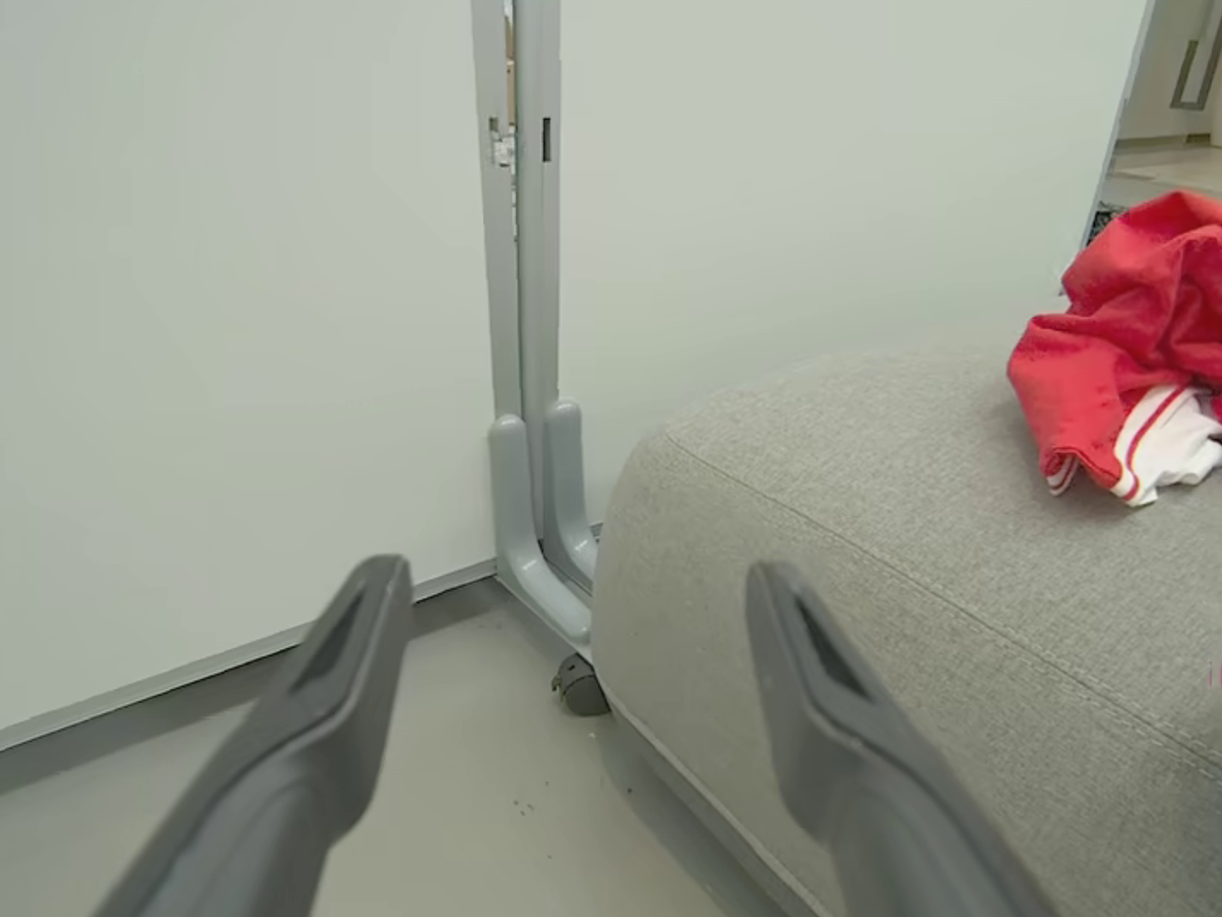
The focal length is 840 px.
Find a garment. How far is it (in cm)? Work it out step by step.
Position in the image: (1181, 287)
Endpoints: (1183, 193), (1213, 467)
Size in the image = √((1213 − 1183)² + (467 − 193)²) = 276 px
Physical size ≈ 14.9 cm
Distance = focal length × physical size / size in the image = 840 × 14.9 / 276 = 45.3 cm
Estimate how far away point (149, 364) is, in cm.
61.9
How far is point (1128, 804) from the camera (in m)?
0.325
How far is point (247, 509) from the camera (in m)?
0.711
